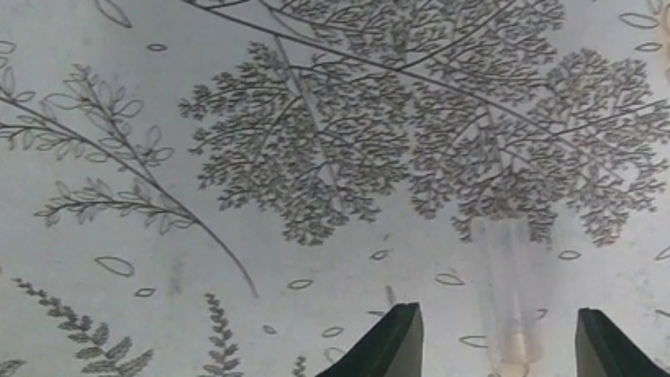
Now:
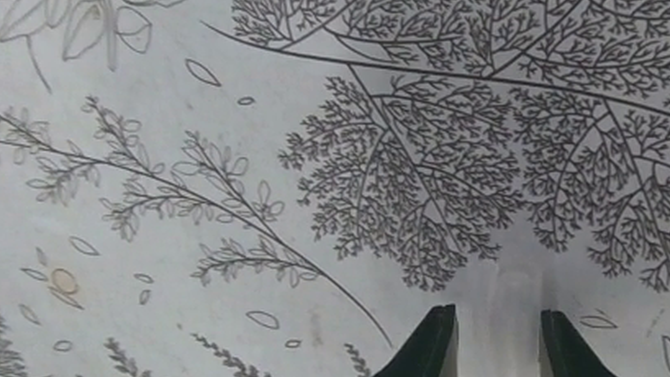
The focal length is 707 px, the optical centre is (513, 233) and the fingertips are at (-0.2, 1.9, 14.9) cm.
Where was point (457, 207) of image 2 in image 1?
[350, 172]
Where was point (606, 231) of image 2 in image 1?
[469, 205]
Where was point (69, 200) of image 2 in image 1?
out of view
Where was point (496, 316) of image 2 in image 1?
[362, 270]
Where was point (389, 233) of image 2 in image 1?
[278, 189]
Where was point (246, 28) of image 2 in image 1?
out of view
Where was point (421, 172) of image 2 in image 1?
[323, 139]
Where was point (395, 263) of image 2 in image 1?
[278, 217]
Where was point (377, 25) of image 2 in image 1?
[310, 8]
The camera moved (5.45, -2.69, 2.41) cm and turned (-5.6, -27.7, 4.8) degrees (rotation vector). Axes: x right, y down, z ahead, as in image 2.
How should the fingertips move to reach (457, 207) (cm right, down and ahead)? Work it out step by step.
Match in image 1: (350, 172)
Lens distortion: small
Without the rotation = (350, 172) rotated by (5.6, 27.7, -4.8) degrees = (691, 99)
Shift in x = 691 - 457 = 234 px
Pixels from centre = 691 - 513 = 178 px
Depth = (focal length × move right - pixels from centre × move ahead) / shift = (707 × 5.45 - 178 × 2.41) / 234 = (3853.15 - 428.98) / 234 = 3424.17 / 234 = 14.6 cm
Right of the camera = (x - centre x) × depth / focal length = (457 - 513) × 14.6 / 707 = -1.2 cm
Down from the camera = (y - centre y) × depth / focal length = (207 - 233) × 14.6 / 707 = -0.5 cm
Offset = (right, down, depth) - fingertips = (-1.2, -0.5, 14.6) - (-0.2, 1.9, 14.9) = (-1.0, -2.4, -0.3) cm
Is that point where the fingertips would close? no
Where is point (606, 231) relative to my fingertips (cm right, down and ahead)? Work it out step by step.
Match in image 1: (469, 205)
Lens distortion: small
Without the rotation = (469, 205) rotated by (5.6, 27.7, -4.8) degrees = (825, 117)
Shift in x = 825 - 606 = 219 px
Pixels from centre = 825 - 513 = 312 px
Depth = (focal length × move right - pixels from centre × move ahead) / shift = (707 × 5.45 - 312 × 2.41) / 219 = (3853.15 - 751.92) / 219 = 3101.23 / 219 = 14.2 cm
Right of the camera = (x - centre x) × depth / focal length = (606 - 513) × 14.2 / 707 = 1.9 cm
Down from the camera = (y - centre y) × depth / focal length = (231 - 233) × 14.2 / 707 = 0.0 cm
Offset = (right, down, depth) - fingertips = (1.9, 0.0, 14.2) - (-0.2, 1.9, 14.9) = (2.1, -1.9, -0.7) cm
Is that point where the fingertips would close? maybe
